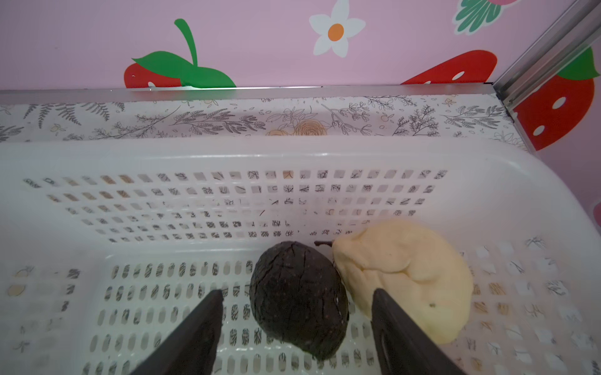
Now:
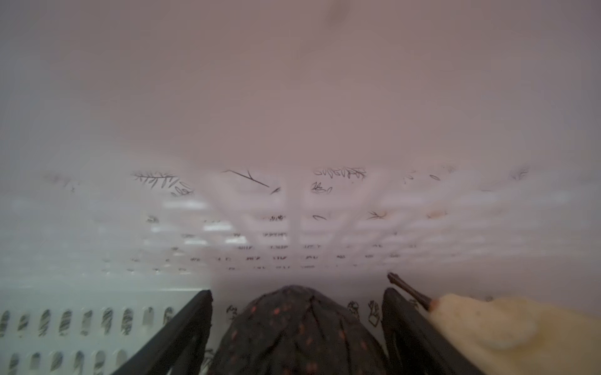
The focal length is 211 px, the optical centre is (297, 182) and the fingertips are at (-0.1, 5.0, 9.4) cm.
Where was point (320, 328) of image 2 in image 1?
[294, 253]
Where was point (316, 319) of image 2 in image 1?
[293, 250]
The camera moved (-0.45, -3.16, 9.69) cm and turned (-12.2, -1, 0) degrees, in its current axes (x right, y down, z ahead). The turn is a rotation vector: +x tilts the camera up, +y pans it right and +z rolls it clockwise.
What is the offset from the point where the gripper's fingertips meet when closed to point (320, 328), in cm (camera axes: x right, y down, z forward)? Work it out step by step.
In image 1: (294, 253)
Lens distortion: small
Without the rotation = (294, 253) rotated by (12.2, 1, 0) degrees = (298, 206)
Shift in y = 206 − 328 = -122 px
Pixels from centre = 206 − 182 = 24 px
Depth = (focal length × move down − pixels from centre × move ahead) / shift = (211 × (-3.16) − 24 × 9.69) / (-122) = (-666.76 − 232.56) / (-122) = -899.32 / (-122) = 7.4 cm
Right of the camera ≈ 0.8 cm
Down from the camera ≈ 4.8 cm
From the fingertips = (right, down, depth) − fingertips = (0.8, 4.8, 7.4) − (-0.1, 5.0, 9.4) = (0.9, -0.2, -2.0) cm
Between the fingers? maybe
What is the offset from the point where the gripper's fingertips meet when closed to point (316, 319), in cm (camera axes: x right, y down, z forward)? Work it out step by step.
In image 1: (293, 250)
Lens distortion: small
Without the rotation = (293, 250) rotated by (12.2, 1, 0) degrees = (297, 203)
Shift in y = 203 − 319 = -116 px
Pixels from centre = 203 − 182 = 21 px
Depth = (focal length × move down − pixels from centre × move ahead) / shift = (211 × (-3.16) − 21 × 9.69) / (-116) = (-666.76 − 203.49) / (-116) = -870.25 / (-116) = 7.5 cm
Right of the camera ≈ 0.7 cm
Down from the camera ≈ 4.6 cm
From the fingertips = (right, down, depth) − fingertips = (0.7, 4.6, 7.5) − (-0.1, 5.0, 9.4) = (0.8, -0.4, -1.9) cm
Between the fingers? maybe
